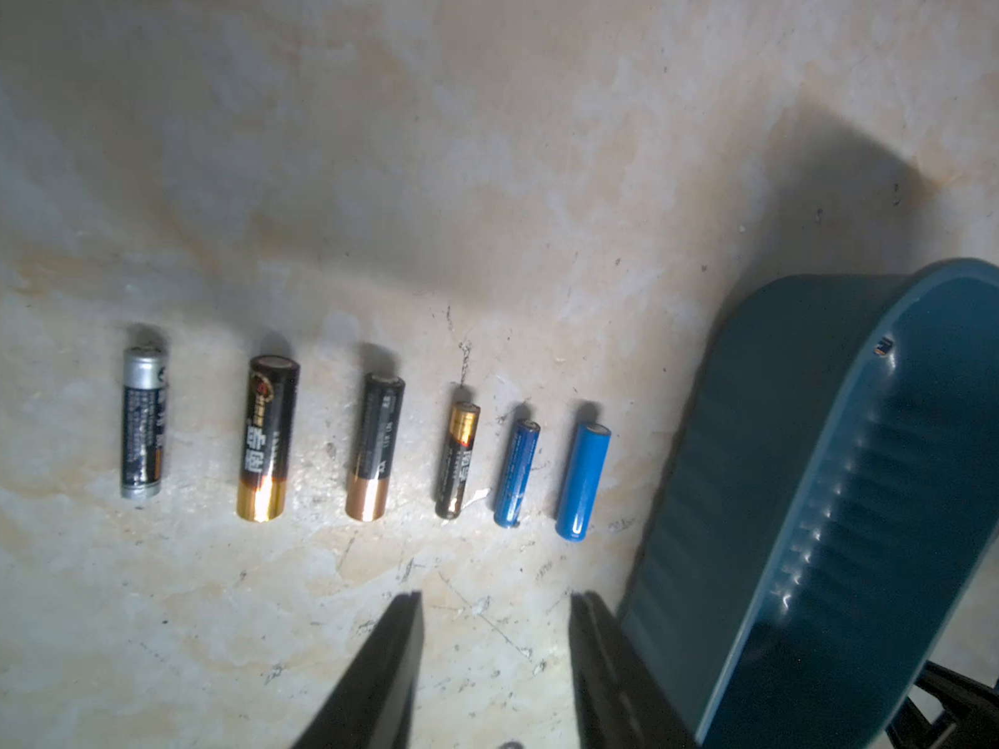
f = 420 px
Project the fingertip-to-black-and-gold battery at x=274, y=372 vector onto the approach axis: how long is it?
Approximately 4.9 centimeters
Report the black-and-gold battery at x=274, y=372's offset above or below the gripper's aim line in the gripper's frame.
Up 3.3 centimeters
Could you estimate how far the black-and-silver battery at x=145, y=362 is from the camera?
Approximately 11.6 centimeters
how far to strafe and how far to raise or lower to aim at the black-and-silver battery at x=145, y=362
Left 10.0 centimeters, up 3.9 centimeters
How much lateral travel brings the tool tip in line with the black-and-gold battery at x=274, y=372?
Left 6.9 centimeters
